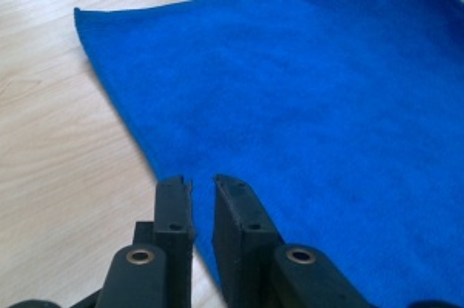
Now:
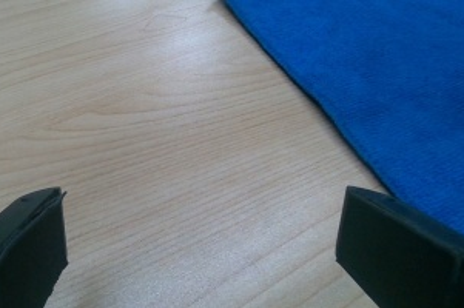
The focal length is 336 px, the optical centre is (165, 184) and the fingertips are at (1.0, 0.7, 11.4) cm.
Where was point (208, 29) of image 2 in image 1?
[60, 91]
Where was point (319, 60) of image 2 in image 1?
[156, 112]
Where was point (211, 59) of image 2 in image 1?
[60, 121]
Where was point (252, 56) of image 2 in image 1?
[99, 113]
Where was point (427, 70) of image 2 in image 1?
[252, 117]
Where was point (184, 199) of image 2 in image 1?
[24, 268]
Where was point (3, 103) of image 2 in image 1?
out of view
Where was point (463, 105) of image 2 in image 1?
[273, 149]
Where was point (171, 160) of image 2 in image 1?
[15, 231]
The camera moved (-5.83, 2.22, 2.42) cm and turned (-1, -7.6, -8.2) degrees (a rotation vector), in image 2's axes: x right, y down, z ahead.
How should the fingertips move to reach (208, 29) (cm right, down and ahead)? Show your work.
Match in image 1: (60, 91)
Lens distortion: small
Without the rotation = (60, 91) rotated by (1, 7.6, 8.2) degrees = (121, 77)
Shift in x = 121 - 208 = -87 px
Pixels from centre = 121 - 165 = -44 px
Depth = (focal length * move right - pixels from centre * move ahead) / shift = (336 * (-5.83) - (-44) * 2.42) / (-87) = (-1958.88 - (-106.48)) / (-87) = -1852.4 / (-87) = 21.3 cm
Right of the camera = (x - centre x) * depth / focal length = (208 - 165) * 21.3 / 336 = 2.7 cm
Down from the camera = (y - centre y) * depth / focal length = (29 - 184) * 21.3 / 336 = -9.8 cm
Offset = (right, down, depth) - fingertips = (2.7, -9.8, 21.3) - (1.0, 0.7, 11.4) = (1.7, -10.5, 9.9) cm
Would closing now pinch that exact spot? no
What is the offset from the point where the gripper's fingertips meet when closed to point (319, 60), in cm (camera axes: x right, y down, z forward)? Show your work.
Match in image 1: (156, 112)
Lens distortion: small
Without the rotation = (156, 112) rotated by (1, 7.6, 8.2) degrees = (212, 108)
Shift in x = 212 - 319 = -107 px
Pixels from centre = 212 - 165 = 47 px
Depth = (focal length * move right - pixels from centre * move ahead) / shift = (336 * (-5.83) - 47 * 2.42) / (-107) = (-1958.88 - 113.74) / (-107) = -2072.62 / (-107) = 19.4 cm
Right of the camera = (x - centre x) * depth / focal length = (319 - 165) * 19.4 / 336 = 8.9 cm
Down from the camera = (y - centre y) * depth / focal length = (60 - 184) * 19.4 / 336 = -7.2 cm
Offset = (right, down, depth) - fingertips = (8.9, -7.2, 19.4) - (1.0, 0.7, 11.4) = (7.9, -7.9, 8.0) cm
Would closing now pinch that exact spot? no
